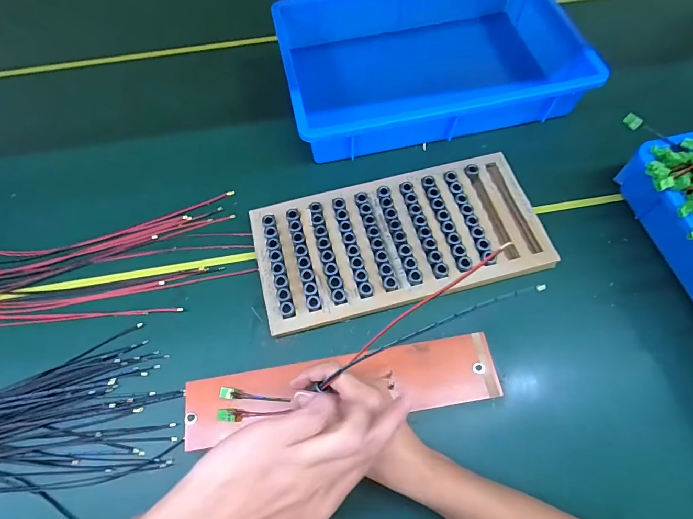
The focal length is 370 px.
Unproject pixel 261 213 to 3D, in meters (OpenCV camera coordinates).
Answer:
(-0.113, -0.061, 0.499)

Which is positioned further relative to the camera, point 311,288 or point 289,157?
point 289,157

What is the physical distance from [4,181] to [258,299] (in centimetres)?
43.4

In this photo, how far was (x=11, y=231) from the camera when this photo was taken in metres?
0.54

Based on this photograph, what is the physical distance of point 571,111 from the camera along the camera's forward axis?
1.836ft

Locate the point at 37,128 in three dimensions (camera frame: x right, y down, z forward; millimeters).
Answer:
(-480, -204, 582)

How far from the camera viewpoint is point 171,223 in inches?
20.48

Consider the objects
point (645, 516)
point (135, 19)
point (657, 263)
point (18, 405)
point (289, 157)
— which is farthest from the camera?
point (135, 19)

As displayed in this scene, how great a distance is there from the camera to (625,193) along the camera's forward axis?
1.613ft

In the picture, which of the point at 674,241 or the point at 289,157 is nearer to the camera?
the point at 674,241

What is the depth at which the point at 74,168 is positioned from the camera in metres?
0.57

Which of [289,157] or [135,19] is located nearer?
[289,157]

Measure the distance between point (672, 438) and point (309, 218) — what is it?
0.47 m

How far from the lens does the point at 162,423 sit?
16.19 inches

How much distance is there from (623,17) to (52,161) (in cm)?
94.8

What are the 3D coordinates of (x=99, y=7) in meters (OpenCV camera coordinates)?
(-0.499, -0.509, 0.755)

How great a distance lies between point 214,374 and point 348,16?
0.60 metres

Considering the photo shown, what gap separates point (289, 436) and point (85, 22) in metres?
0.93

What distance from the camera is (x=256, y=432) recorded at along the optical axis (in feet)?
0.84

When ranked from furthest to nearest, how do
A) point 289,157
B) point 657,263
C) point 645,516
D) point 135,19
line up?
point 135,19 → point 289,157 → point 657,263 → point 645,516

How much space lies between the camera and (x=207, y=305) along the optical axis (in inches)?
18.55

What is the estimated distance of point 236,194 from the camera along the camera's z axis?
54.6 cm

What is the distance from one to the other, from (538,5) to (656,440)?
0.62 m
